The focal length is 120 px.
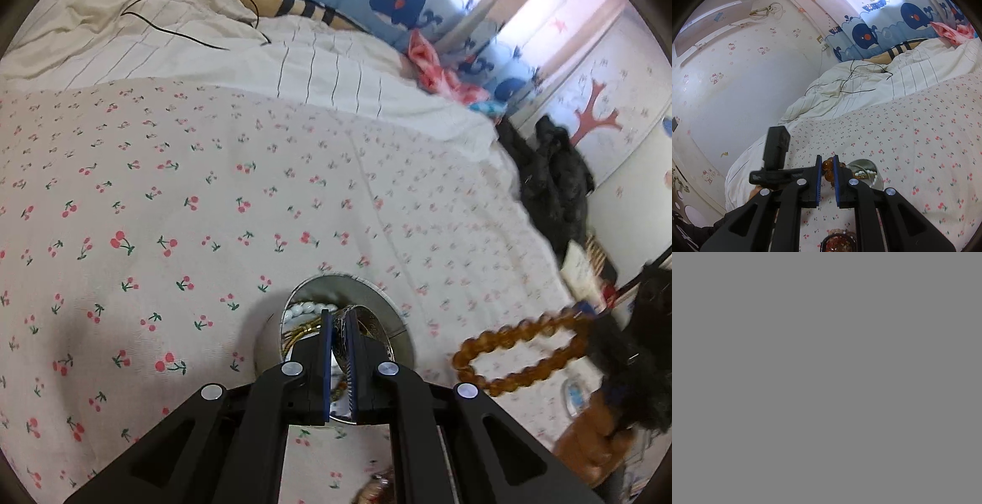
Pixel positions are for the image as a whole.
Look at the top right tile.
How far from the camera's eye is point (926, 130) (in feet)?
0.703

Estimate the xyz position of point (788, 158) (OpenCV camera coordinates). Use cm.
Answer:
(-18.0, 12.8, 51.2)

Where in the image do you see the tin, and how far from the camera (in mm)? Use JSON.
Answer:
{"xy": [867, 162], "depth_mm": 242}

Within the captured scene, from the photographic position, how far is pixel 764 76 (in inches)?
33.04

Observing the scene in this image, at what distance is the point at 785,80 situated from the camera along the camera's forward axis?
0.951 metres

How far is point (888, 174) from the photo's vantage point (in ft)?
0.730

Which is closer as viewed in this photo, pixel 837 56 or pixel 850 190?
pixel 850 190

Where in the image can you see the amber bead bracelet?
[827,168]

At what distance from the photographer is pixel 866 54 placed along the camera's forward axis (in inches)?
31.59

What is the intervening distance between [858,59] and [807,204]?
3.513 ft

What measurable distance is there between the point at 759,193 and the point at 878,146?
0.305m

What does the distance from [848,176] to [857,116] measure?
1.412 feet

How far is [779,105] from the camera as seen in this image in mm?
895

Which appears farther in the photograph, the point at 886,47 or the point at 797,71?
the point at 797,71

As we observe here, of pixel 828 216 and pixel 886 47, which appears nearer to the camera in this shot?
pixel 828 216

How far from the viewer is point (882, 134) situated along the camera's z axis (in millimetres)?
325

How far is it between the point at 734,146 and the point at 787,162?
0.522 m

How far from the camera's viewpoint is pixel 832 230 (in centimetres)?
18.6

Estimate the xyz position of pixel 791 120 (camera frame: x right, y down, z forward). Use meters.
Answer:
(-0.259, -0.070, 0.819)
